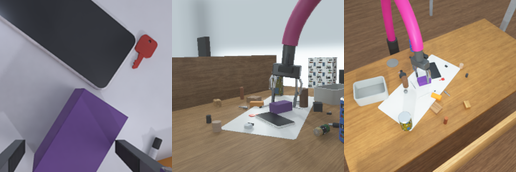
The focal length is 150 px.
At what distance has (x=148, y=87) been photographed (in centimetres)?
20.0

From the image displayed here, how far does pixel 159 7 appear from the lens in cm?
20.7

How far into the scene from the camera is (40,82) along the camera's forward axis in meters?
0.162

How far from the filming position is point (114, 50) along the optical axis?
17.9cm

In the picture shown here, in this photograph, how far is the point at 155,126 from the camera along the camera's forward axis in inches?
7.96

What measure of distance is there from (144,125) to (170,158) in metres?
0.054

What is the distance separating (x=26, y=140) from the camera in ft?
0.511

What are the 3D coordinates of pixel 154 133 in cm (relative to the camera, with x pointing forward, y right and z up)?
(20.1, 8.3, -5.9)

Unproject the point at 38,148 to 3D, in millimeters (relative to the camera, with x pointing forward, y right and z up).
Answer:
(154, -51, -67)

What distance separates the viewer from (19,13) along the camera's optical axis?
0.149 meters

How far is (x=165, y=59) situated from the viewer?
0.682 ft

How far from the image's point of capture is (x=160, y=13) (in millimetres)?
207

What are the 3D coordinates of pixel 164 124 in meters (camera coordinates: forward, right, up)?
(0.206, 0.097, -0.049)
